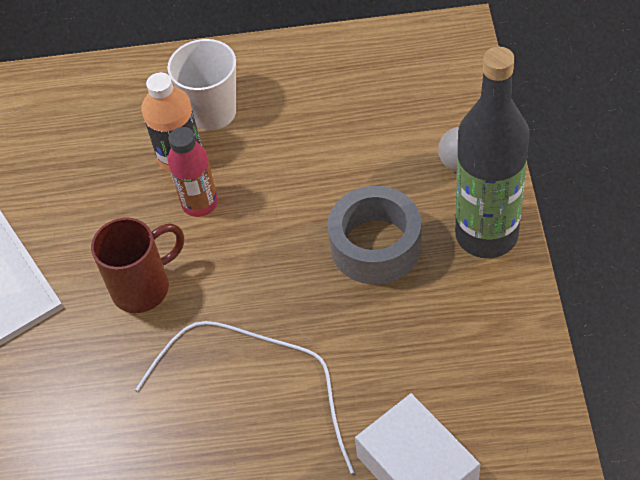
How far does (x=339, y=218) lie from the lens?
1.343 metres

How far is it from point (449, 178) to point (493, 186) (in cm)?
19.0

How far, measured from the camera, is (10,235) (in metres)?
1.415

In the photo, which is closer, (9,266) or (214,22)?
(9,266)

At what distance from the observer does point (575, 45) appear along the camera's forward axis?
93.35 inches

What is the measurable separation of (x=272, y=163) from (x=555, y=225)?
2.721ft

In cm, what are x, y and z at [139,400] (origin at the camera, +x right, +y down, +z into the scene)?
(-20.3, 18.0, 128.2)

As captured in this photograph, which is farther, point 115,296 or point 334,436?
point 115,296

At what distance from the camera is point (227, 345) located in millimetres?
1313

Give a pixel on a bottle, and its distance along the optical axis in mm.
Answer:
(166, 114), 1381 mm

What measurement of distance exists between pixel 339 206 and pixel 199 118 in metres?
0.249

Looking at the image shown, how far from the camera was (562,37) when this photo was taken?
2.387m

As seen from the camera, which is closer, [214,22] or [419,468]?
[419,468]

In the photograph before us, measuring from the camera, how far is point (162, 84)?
1.365m

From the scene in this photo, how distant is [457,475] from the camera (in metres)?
1.147

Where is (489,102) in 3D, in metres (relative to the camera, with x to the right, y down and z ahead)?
(0.173, -0.140, 1.161)

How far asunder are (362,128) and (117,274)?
39.3cm

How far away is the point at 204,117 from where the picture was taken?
1474mm
